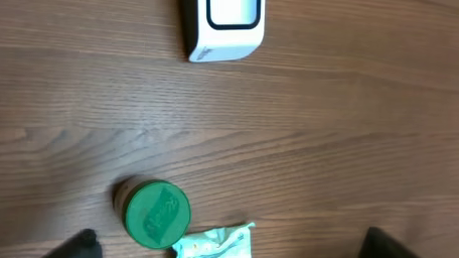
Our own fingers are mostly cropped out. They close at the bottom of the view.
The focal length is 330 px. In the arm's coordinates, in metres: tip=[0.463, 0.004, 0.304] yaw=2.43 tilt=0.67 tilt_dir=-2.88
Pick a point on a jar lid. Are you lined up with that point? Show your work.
Jar lid: at (158, 210)
Spot straight below the gripper: (98, 179)
Gap right in the picture ≈ 0.049 m
Gap up in the picture ≈ -0.025 m
Picture right, in the arm's axes = (cos(yaw), sin(yaw)) = (cos(2.43), sin(2.43)) = (-0.757, 0.653)
Picture up, in the arm's axes = (-sin(yaw), cos(yaw)) = (-0.653, -0.757)
Move = gap right · picture right + gap up · picture up = 0.049 · (-0.757, 0.653) + (-0.025) · (-0.653, -0.757) = (-0.021, 0.051) m
Target = tip + move = (0.463, 0.004) + (-0.021, 0.051) = (0.442, 0.055) m
Length of the move = √((-0.021)² + 0.051²) = 0.055 m
Lined up (within 0.02 m)? 0.055 ≥ 0.02, so no
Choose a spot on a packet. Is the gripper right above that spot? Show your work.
Packet: at (213, 251)
Spot straight below the gripper: (98, 179)
Gap right in the picture ≈ 0.135 m
Gap up in the picture ≈ -0.087 m
Picture right, in the arm's axes = (cos(yaw), sin(yaw)) = (cos(2.43), sin(2.43)) = (-0.757, 0.653)
Picture up, in the arm's axes = (-sin(yaw), cos(yaw)) = (-0.653, -0.757)
Move = gap right · picture right + gap up · picture up = 0.135 · (-0.757, 0.653) + (-0.087) · (-0.653, -0.757) = (-0.045, 0.154) m
Target = tip + move = (0.463, 0.004) + (-0.045, 0.154) = (0.418, 0.158) m
Length of the move = √((-0.045)² + 0.154²) = 0.160 m
Lined up (within 0.02 m)? 0.160 ≥ 0.02, so no
